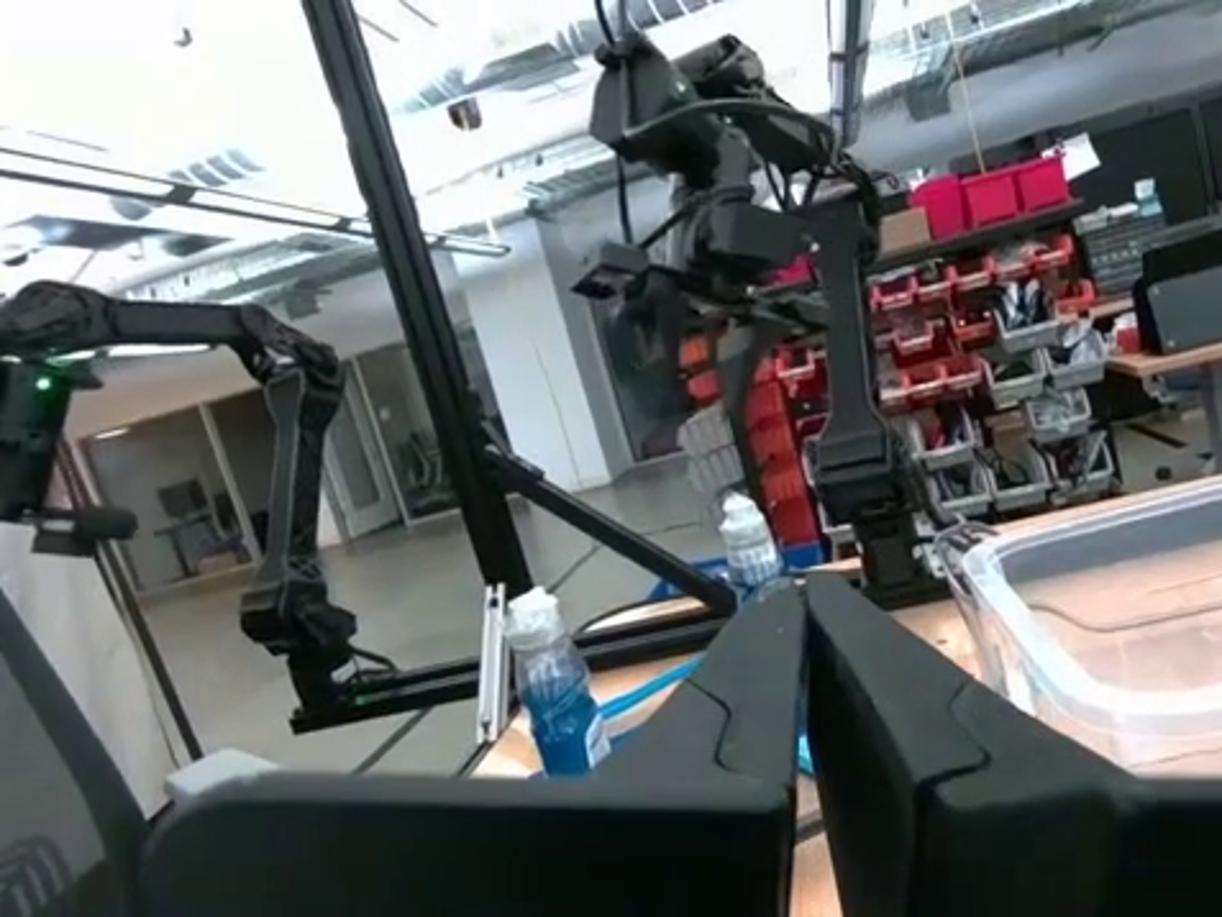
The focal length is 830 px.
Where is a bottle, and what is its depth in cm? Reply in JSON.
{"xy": [549, 667], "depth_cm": 46.4}
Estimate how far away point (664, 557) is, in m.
0.79
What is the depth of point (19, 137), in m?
3.50
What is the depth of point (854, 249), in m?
0.76
